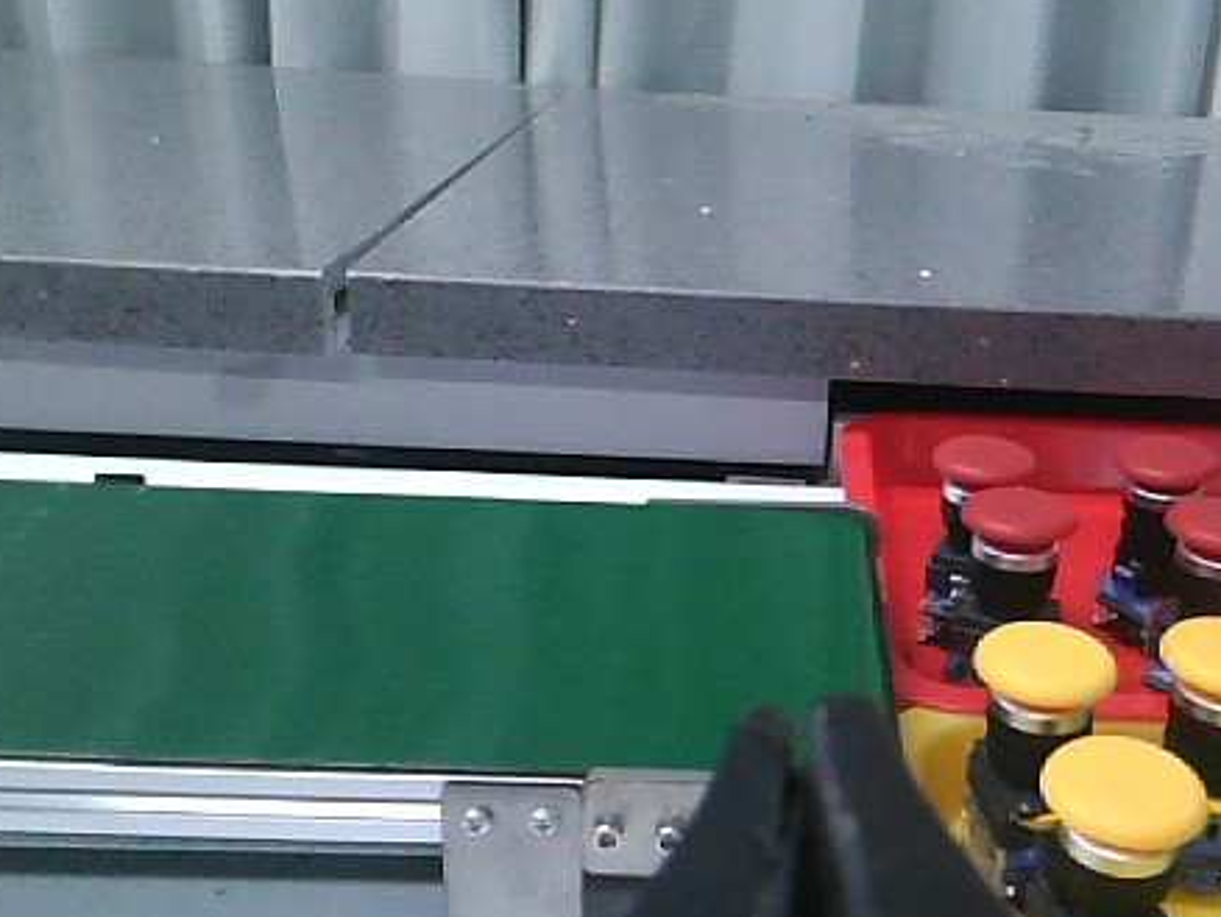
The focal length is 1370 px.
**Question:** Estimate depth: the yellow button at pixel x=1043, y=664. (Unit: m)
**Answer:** 0.367

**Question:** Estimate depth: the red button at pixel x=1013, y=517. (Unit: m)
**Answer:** 0.449

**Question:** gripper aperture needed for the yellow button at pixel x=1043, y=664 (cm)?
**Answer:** 3.6

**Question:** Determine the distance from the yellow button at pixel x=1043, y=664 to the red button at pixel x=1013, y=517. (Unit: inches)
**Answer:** 3.5

